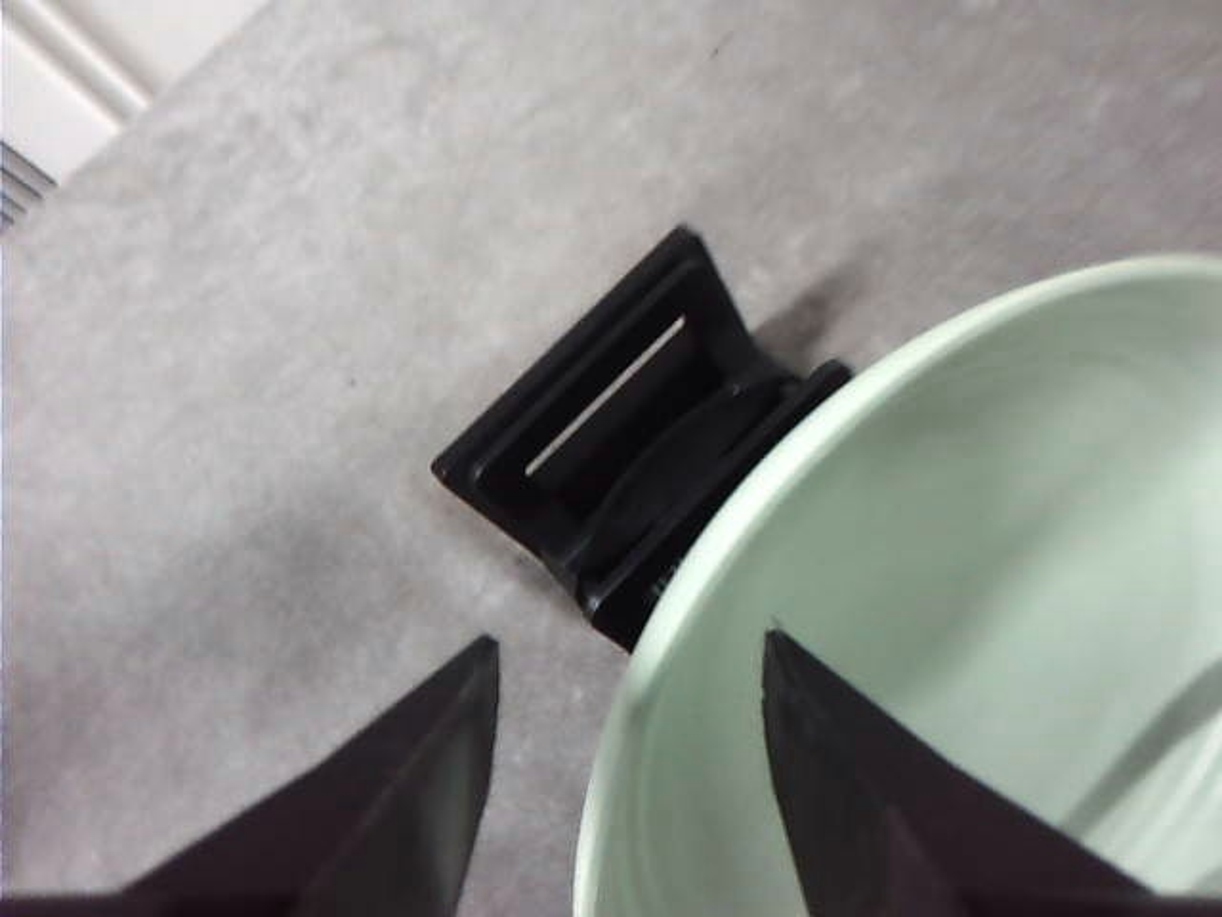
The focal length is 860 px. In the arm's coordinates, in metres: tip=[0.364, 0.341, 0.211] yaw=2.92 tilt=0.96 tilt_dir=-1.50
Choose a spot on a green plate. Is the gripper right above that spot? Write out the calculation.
Green plate: at (955, 575)
Spot straight below the gripper: (647, 673)
Gap right in the image ≈ 0.045 m
Gap up in the image ≈ 0.031 m
Image right, in the arm's axes = (cos(yaw), sin(yaw)) = (cos(2.92), sin(2.92)) = (-0.976, 0.220)
Image up, in the arm's axes = (-sin(yaw), cos(yaw)) = (-0.220, -0.976)
Move = gap right × image right + gap up × image up = 0.045 × (-0.976, 0.220) + 0.031 × (-0.220, -0.976) = (-0.051, -0.020) m
New position = tip + move = (0.364, 0.341) + (-0.051, -0.020) = (0.313, 0.321) m
Length of the move = √((-0.051)² + (-0.020)²) = 0.055 m
Lined up (within 0.02 m)? 0.055 ≥ 0.02, so no
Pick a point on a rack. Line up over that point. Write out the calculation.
Rack: at (575, 440)
Spot straight below the gripper: (647, 673)
Gap right in the image ≈ -0.064 m
Gap up in the image ≈ 0.115 m
Image right, in the arm's axes = (cos(yaw), sin(yaw)) = (cos(2.92), sin(2.92)) = (-0.976, 0.220)
Image up, in the arm's axes = (-sin(yaw), cos(yaw)) = (-0.220, -0.976)
Move = gap right × image right + gap up × image up = -0.064 × (-0.976, 0.220) + 0.115 × (-0.220, -0.976) = (0.037, -0.126) m
New position = tip + move = (0.364, 0.341) + (0.037, -0.126) = (0.401, 0.215) m
Length of the move = √(0.037² + (-0.126)²) = 0.131 m
Already lined up (within 0.02 m)? 0.131 ≥ 0.02, so no
